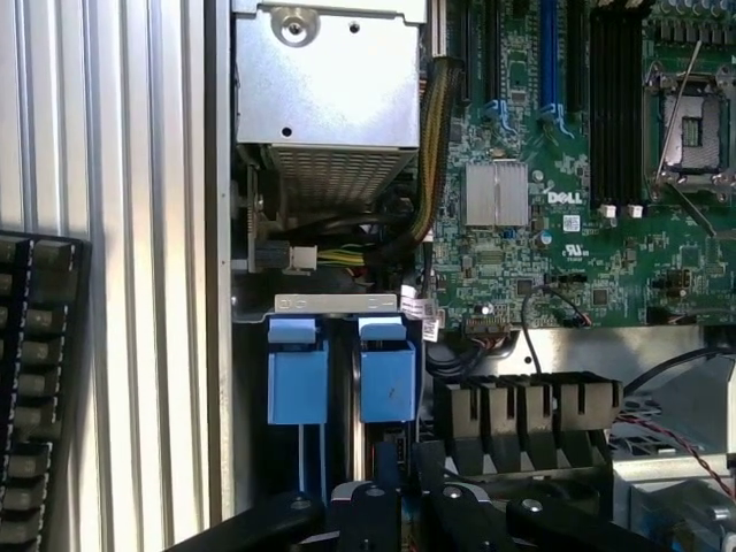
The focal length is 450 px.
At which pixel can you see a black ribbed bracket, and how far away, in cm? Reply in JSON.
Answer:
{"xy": [529, 420], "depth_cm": 23.8}

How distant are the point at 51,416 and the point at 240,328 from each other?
20.0 centimetres

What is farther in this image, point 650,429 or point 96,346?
point 96,346

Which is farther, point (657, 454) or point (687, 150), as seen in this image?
point (687, 150)

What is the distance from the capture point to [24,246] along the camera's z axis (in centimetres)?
26.4

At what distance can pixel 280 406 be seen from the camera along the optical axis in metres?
0.159

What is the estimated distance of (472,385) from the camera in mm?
243

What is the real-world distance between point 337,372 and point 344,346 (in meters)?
0.010

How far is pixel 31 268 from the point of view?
10.44 inches

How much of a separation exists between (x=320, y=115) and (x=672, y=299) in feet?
1.000

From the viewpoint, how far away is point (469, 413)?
0.234 m

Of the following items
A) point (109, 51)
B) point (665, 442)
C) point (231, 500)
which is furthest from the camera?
point (109, 51)

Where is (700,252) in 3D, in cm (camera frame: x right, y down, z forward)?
(24.7, -2.1, 33.2)

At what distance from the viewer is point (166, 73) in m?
0.303

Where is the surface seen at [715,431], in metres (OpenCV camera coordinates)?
(0.198, 0.085, 0.254)

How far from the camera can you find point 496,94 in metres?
0.300

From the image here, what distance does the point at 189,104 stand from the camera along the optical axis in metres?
0.306

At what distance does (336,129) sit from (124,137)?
0.218m
